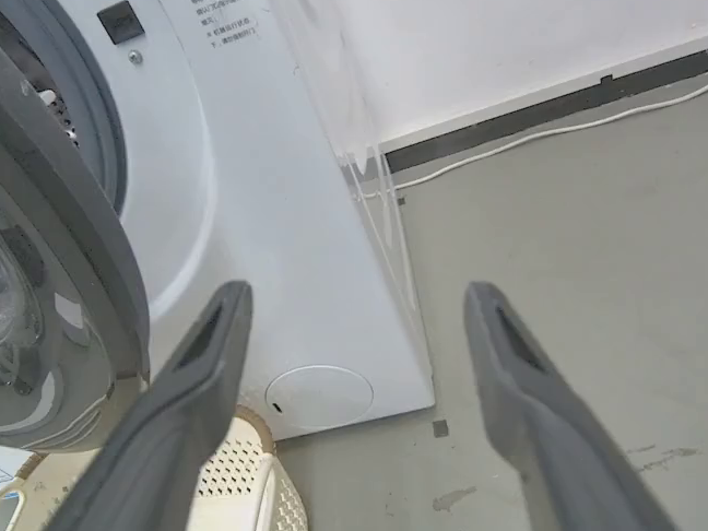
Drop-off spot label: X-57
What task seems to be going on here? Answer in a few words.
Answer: Doing the laundry
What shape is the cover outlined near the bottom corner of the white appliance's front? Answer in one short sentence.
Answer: The cover is a rounded oval.
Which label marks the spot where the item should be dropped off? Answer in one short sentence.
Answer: The item should be dropped off at the spot labelled X-57.
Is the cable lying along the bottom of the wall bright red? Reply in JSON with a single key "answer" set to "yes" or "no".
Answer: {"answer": "no"}
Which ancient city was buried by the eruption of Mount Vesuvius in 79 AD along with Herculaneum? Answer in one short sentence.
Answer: The city of Pompeii was buried along with Herculaneum.
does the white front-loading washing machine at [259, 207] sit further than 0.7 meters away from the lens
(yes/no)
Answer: no
